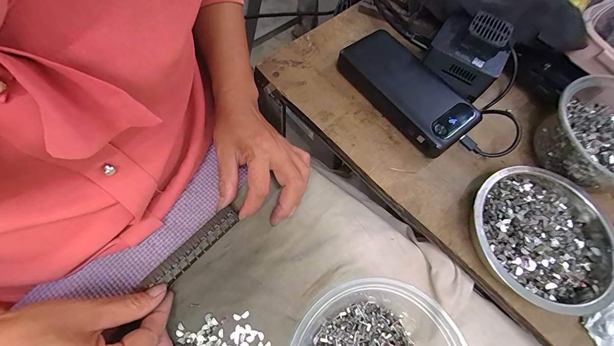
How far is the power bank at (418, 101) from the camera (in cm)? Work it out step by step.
Edge pixels: (353, 42), (458, 140)
True span ≈ 15.8 cm
Apparent span = sqrt((458 - 353)^2 + (140 - 42)^2) = 144 px
Focal length ≈ 280 px
Distance = focal length * true span / apparent span = 280 * 15.8 / 144 = 30.7 cm
